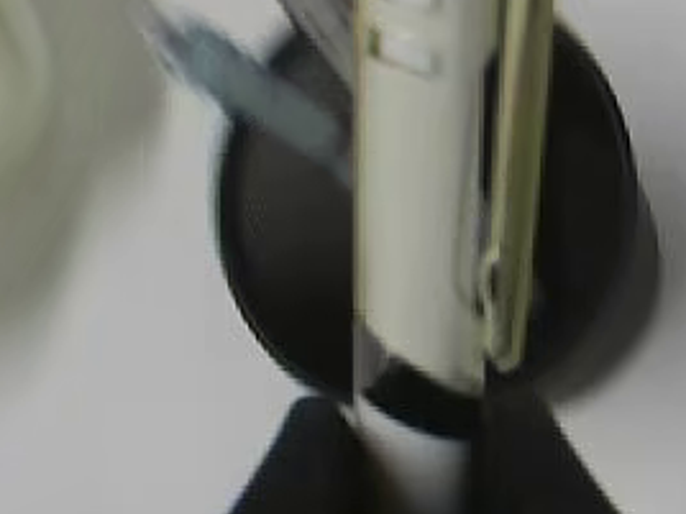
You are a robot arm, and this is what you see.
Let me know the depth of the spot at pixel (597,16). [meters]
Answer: 0.322 meters
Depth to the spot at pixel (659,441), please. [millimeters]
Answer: 308 millimeters
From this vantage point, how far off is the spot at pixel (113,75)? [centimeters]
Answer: 36.1 centimeters
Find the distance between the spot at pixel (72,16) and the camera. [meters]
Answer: 0.366 meters
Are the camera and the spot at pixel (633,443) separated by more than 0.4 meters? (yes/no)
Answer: No
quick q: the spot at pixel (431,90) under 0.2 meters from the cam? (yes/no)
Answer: Yes
